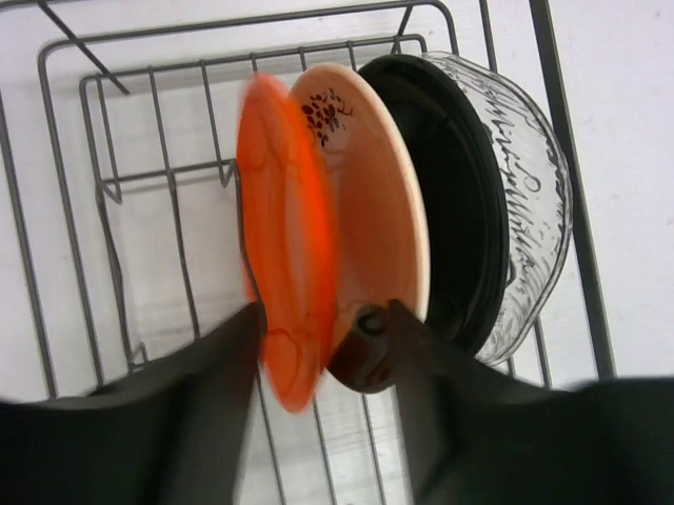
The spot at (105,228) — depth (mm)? 262 mm
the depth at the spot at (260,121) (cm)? 18 cm
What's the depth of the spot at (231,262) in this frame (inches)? 11 in
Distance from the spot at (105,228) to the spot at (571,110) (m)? 0.33 m
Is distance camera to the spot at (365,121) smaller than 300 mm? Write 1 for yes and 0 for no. 1
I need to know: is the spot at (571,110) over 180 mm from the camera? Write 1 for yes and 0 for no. 1
